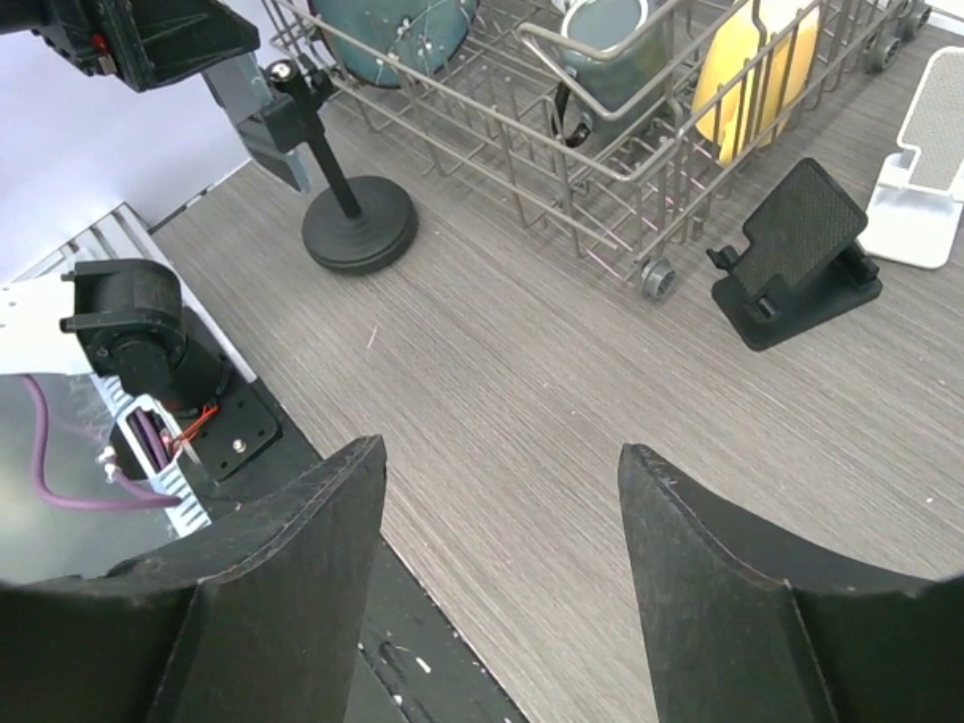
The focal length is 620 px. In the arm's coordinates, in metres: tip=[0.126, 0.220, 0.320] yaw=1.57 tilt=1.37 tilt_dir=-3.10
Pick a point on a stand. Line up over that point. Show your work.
Stand: pixel (802, 274)
Going straight down, the gripper lands at: (605, 623)
Error right in the picture ≈ 0.153 m
Error up in the picture ≈ 0.207 m
Picture right, in the arm's axes = (cos(yaw), sin(yaw)) = (cos(1.57), sin(1.57)) = (0.001, 1.000)
Picture up, in the arm's axes = (-sin(yaw), cos(yaw)) = (-1.000, 0.001)
Move = error right × picture right + error up × picture up = 0.153 × (0.001, 1.000) + 0.207 × (-1.000, 0.001) = (-0.207, 0.153) m
Target = tip + move = (0.126, 0.220) + (-0.207, 0.153) = (-0.081, 0.373) m
Length of the move = √((-0.207)² + 0.153²) = 0.257 m
Lined up before the move (within 0.02 m)? 0.257 ≥ 0.02, so no
